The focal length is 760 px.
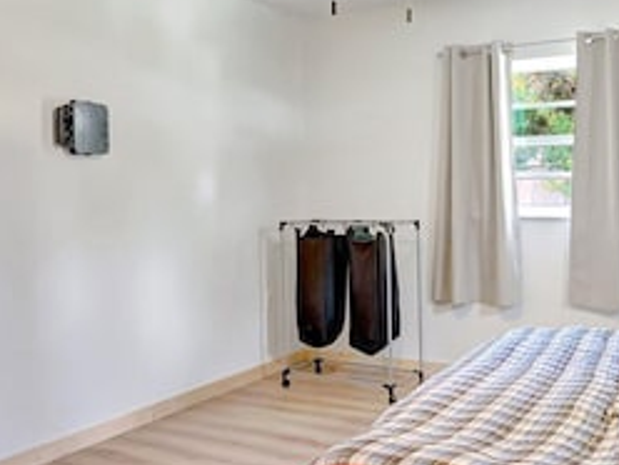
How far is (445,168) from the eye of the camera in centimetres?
461

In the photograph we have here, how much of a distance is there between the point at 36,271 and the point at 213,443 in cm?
114

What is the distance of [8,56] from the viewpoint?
3.23 meters

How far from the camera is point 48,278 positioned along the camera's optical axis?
11.3 feet

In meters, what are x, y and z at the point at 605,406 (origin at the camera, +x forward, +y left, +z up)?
(2.06, -0.82, -0.47)

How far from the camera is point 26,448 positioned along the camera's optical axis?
11.0 feet

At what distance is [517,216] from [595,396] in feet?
8.11

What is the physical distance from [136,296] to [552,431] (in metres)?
2.54

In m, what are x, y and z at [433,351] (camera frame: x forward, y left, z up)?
(4.81, -0.79, -0.75)

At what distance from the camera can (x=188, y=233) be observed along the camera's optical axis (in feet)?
13.9

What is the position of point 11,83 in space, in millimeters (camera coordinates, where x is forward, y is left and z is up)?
(3243, 1265, 636)

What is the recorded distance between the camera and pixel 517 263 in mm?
4477

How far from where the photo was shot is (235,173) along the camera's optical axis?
4.63m

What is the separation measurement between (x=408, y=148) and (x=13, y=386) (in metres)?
2.71

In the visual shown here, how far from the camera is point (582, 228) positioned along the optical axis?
422 cm

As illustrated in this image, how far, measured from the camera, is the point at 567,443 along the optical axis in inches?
68.4

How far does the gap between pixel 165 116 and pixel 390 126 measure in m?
1.52

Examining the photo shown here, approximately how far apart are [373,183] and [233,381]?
154 cm
